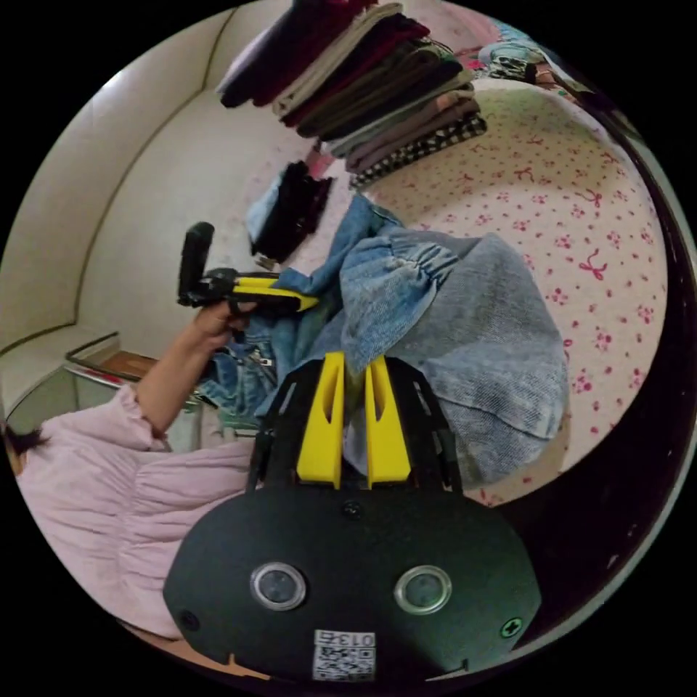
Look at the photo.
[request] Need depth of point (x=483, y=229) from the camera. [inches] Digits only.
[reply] 7.4
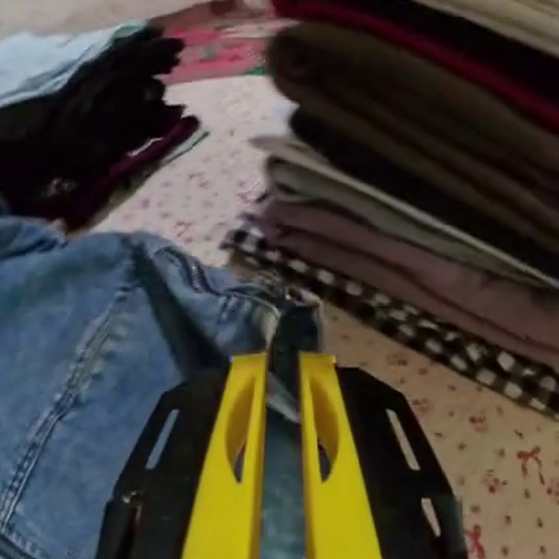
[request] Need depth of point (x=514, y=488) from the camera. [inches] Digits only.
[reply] 8.4
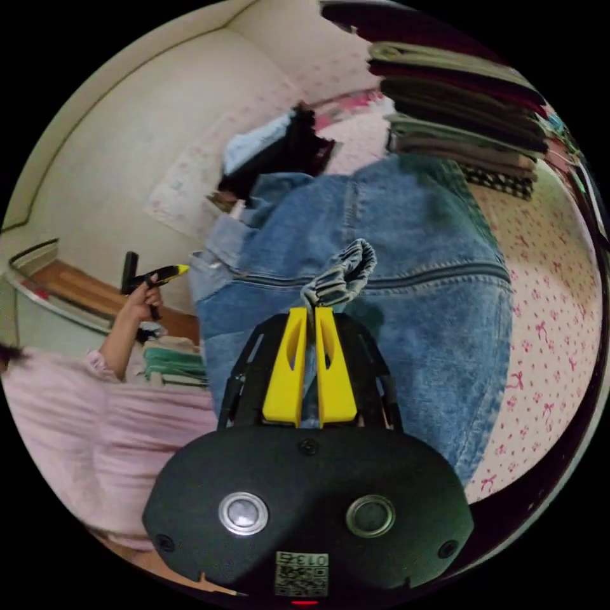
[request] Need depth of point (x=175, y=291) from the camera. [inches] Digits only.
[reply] 70.7
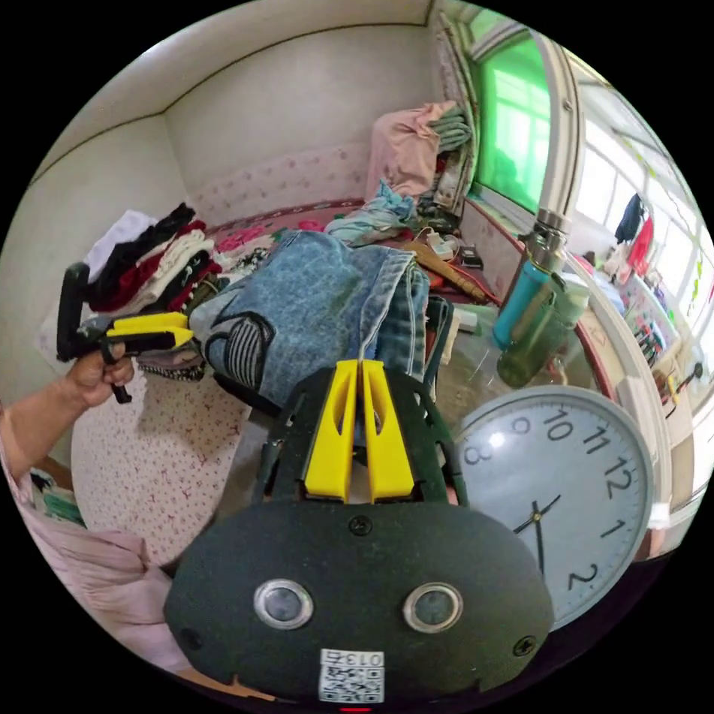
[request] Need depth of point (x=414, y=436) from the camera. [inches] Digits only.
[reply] 2.9
